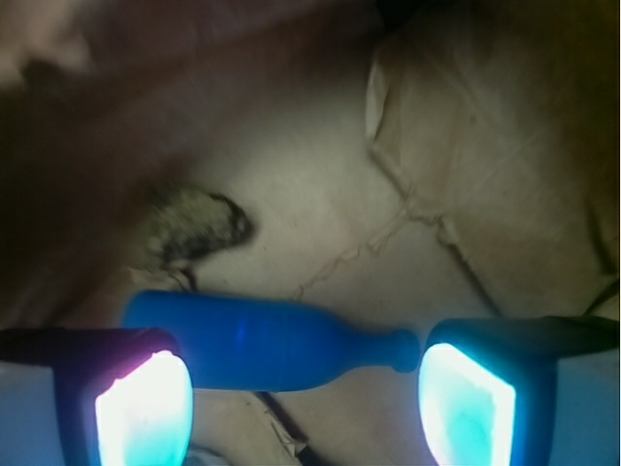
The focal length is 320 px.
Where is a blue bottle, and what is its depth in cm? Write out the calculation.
Pixel: (240, 344)
Endpoints: (267, 391), (274, 302)
Apparent span = sqrt((274 - 267)^2 + (391 - 302)^2) = 89 px
Actual span ≈ 3.1 cm
Distance from the camera = focal length * actual span / apparent span = 320 * 3.1 / 89 = 11.1 cm
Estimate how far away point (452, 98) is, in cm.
13.1
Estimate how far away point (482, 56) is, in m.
0.124
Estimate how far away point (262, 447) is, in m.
0.135
